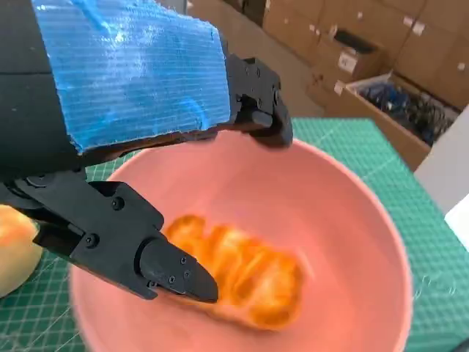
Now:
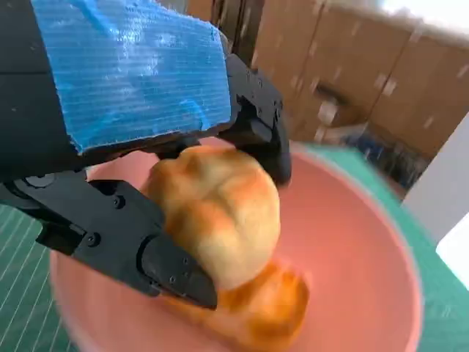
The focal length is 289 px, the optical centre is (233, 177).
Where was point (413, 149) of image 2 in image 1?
[441, 99]
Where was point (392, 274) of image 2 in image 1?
[392, 270]
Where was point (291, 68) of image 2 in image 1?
[307, 16]
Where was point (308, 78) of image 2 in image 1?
[326, 26]
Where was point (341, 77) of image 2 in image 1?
[362, 22]
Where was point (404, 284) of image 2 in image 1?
[402, 282]
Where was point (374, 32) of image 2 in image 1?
out of view
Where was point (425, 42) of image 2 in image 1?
out of view
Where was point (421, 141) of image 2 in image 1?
[450, 89]
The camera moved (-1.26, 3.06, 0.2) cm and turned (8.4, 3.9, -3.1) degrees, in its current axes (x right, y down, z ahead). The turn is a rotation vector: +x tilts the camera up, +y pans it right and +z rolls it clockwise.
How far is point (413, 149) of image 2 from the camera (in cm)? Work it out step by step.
Match in image 1: (441, 99)
Lens distortion: small
Corrected for the turn = (441, 99) rotated by (-8.4, -3.9, 3.1) degrees = (410, 155)
Parallax in y = 155 - 149 = 6 px, too small to triangulate
Estimated depth ≈ 157.3 cm
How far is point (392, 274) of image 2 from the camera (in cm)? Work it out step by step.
Match in image 1: (392, 270)
Lens distortion: small
Corrected for the turn = (392, 270) rotated by (-8.4, -3.9, 3.1) degrees = (370, 324)
Parallax in y = 324 - 274 = 50 px
Pixels from centre = 324 - 177 = 147 px
Depth = (focal length × move down - pixels from centre × move ahead) / parallax = (289 × 3.06 - 147 × 0.2) / 50 = (884.34 - 29.4) / 50 = 854.94 / 50 = 17.1 cm
